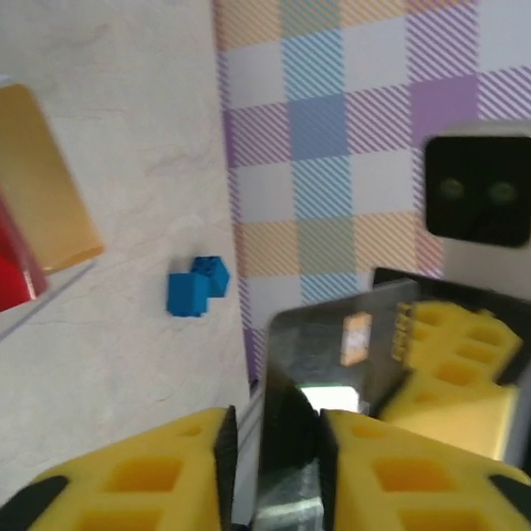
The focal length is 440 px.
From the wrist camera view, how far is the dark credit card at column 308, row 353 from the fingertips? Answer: 0.019 m
